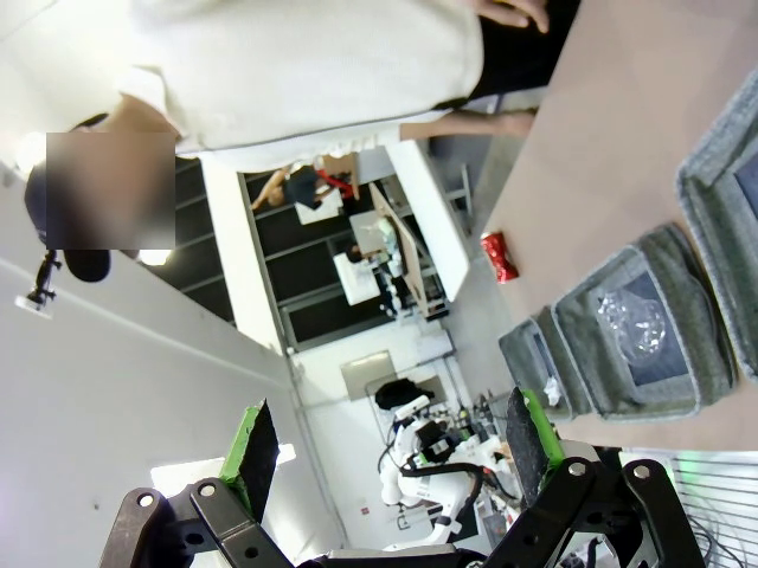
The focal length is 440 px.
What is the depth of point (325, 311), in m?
5.61
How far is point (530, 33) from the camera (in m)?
0.63
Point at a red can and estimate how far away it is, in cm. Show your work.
Location: (493, 241)
Edges: (489, 233), (508, 280)
Size in the image = sqrt((508 - 489)**2 + (280 - 233)**2) = 51 px
Actual size ~ 12.0 cm
Depth = focal length * actual size / size in the image = 440 * 12.0 / 51 = 103.5 cm
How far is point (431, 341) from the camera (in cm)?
568.9
